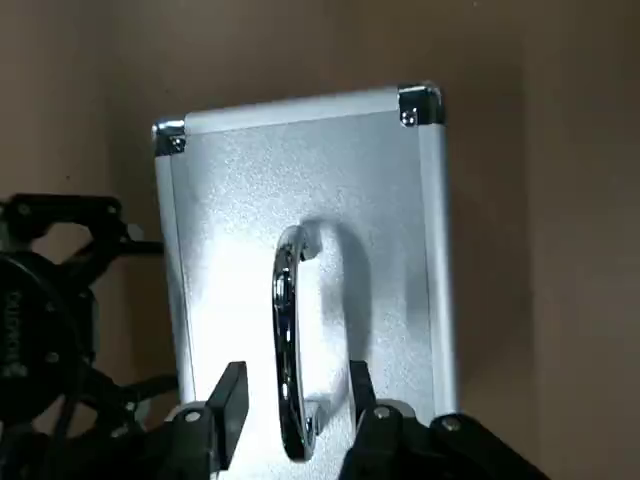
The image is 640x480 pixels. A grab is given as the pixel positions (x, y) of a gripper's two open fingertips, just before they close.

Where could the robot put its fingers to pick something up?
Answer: [[265, 338], [333, 335]]

